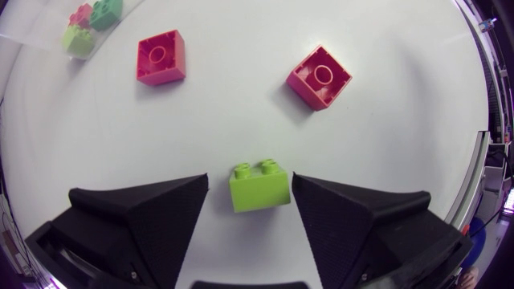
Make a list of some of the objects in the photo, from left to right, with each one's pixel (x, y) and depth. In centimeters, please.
1. red toy block: [161, 59]; 10.5 cm
2. lime green toy block: [266, 185]; 8.8 cm
3. red toy block: [319, 79]; 11.5 cm

